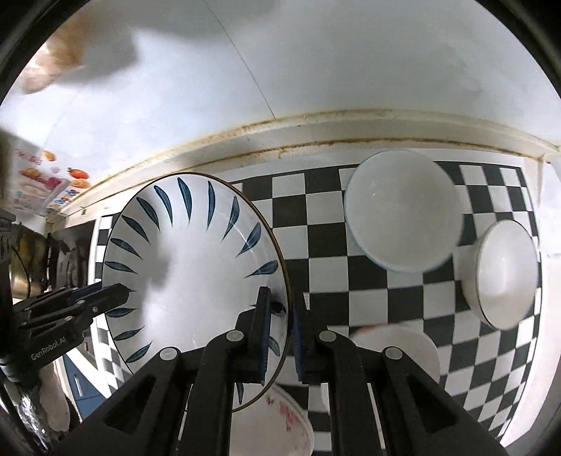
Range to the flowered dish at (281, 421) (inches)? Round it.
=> 7 in
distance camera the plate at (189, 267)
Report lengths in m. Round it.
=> 0.16 m
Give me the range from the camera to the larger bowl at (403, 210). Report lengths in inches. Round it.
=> 6 in
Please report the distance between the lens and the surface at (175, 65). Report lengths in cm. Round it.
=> 14 cm
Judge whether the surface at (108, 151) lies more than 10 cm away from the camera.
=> Yes
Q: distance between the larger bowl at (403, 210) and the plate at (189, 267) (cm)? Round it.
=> 18 cm
